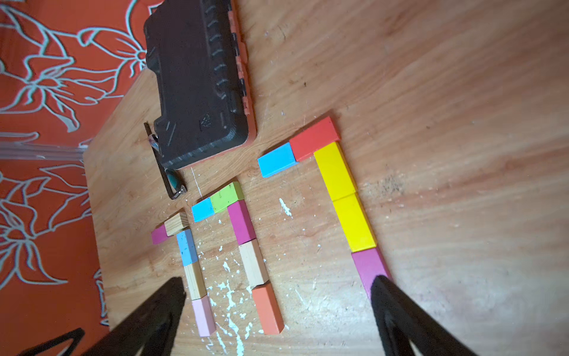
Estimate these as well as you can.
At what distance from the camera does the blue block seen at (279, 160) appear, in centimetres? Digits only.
28
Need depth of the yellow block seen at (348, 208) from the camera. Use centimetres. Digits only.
23
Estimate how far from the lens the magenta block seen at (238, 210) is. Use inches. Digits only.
13
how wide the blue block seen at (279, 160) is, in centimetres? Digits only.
3
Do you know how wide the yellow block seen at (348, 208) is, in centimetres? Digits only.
3
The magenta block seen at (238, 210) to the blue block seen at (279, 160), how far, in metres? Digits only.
0.11
